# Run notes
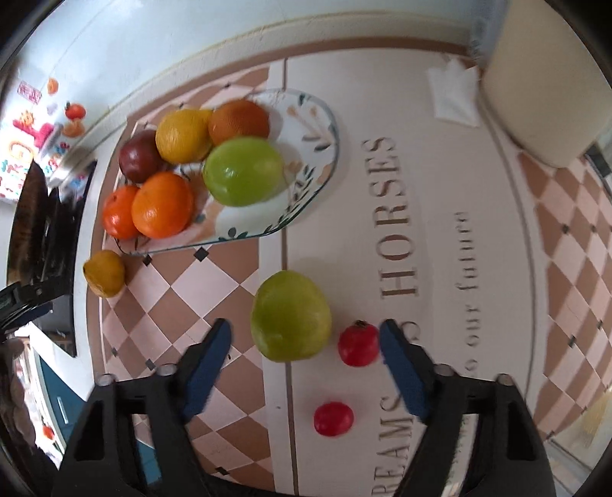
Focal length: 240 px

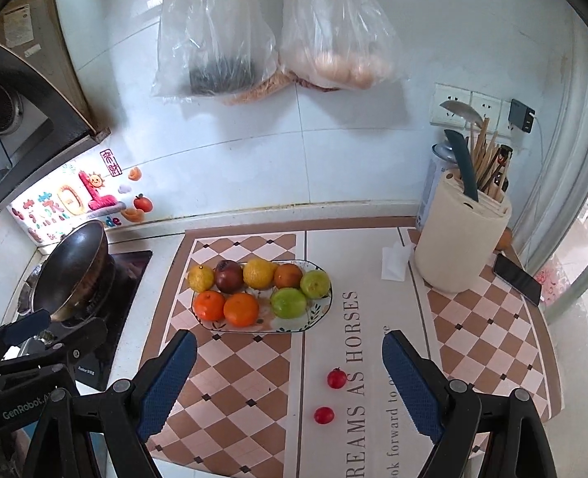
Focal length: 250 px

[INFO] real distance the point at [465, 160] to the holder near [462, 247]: 14.5 cm.
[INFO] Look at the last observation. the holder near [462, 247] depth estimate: 36.4 cm.
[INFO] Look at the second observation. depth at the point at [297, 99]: 42.5 cm.
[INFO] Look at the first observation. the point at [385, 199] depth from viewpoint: 17.9 cm.
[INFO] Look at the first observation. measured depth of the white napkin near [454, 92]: 16.0 cm.
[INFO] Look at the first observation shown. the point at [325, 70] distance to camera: 21.8 cm.
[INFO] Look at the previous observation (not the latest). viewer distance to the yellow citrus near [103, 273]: 19.2 cm.
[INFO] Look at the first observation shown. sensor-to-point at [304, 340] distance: 13.3 cm.
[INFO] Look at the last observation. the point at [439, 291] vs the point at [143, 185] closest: The point at [439, 291].
